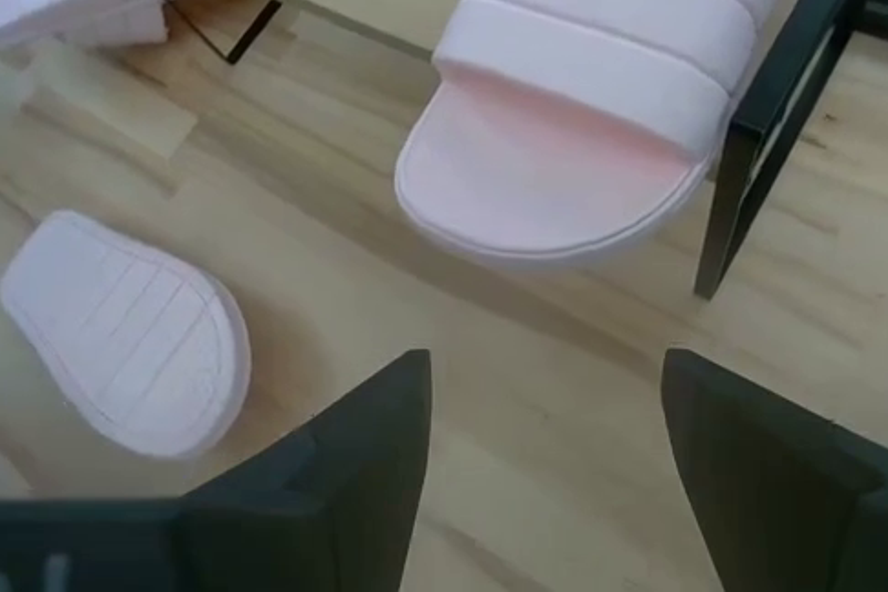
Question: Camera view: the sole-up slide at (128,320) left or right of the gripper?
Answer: I'm going with left.

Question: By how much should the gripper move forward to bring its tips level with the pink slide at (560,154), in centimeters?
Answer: It's 9.3 centimeters.

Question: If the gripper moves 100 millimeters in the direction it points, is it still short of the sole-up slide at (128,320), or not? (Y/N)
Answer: Y

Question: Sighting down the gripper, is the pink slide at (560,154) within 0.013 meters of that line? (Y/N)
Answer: N

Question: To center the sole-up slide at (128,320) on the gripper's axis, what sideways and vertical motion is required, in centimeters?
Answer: You'd move 23.0 centimeters to the left and 9.5 centimeters down.

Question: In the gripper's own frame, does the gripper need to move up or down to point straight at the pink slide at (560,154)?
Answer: For pointing at the pink slide at (560,154), the required vertical shift in the tool frame is up.

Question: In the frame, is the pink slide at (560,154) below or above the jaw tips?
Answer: The pink slide at (560,154) appears above the jaw tips in the frame.

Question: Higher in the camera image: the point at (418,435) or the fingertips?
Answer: In the camera image, the fingertips appear higher than the point at (418,435).

